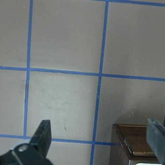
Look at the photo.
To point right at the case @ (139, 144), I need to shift 11.5 cm to the right and 16.6 cm down.
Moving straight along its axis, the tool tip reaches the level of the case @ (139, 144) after 21.7 cm.
